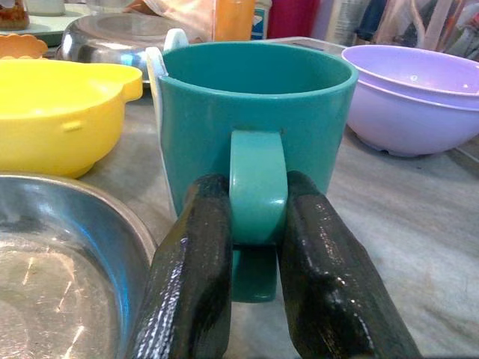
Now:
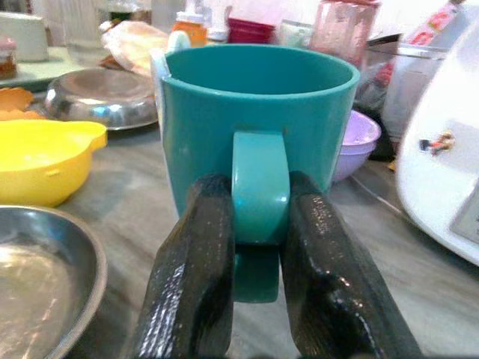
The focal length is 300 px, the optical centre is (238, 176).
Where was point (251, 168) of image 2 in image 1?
moved
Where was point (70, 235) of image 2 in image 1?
[100, 222]
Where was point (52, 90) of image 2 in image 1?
[68, 36]
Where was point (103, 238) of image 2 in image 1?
[146, 224]
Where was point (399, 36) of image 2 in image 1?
out of view
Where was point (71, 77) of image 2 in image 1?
[92, 19]
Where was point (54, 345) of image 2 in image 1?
out of view
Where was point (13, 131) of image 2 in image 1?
[17, 74]
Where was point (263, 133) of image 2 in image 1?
moved
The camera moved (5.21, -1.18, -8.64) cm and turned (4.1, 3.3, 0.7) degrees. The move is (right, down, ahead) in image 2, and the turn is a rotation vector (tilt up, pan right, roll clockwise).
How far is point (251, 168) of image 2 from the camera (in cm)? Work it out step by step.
Match in image 1: it moved, so can't triangulate
Estimated depth ≈ 7.9 cm
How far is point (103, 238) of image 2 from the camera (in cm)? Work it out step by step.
Match in image 1: (146, 224)
Lens distortion: small
With the camera's turn undone = (146, 224) rotated by (-4.1, -3.3, -0.7) degrees = (126, 249)
Disparity in x = 126 - 103 = 23 px
Pixels from centre = 126 - 238 = -112 px
Depth = (focal length * move right - pixels from centre * move ahead) / disparity = (300 * 5.21 - (-112) * (-8.64)) / 23 = (1563 - 967.68) / 23 = 595.32 / 23 = 25.9 cm
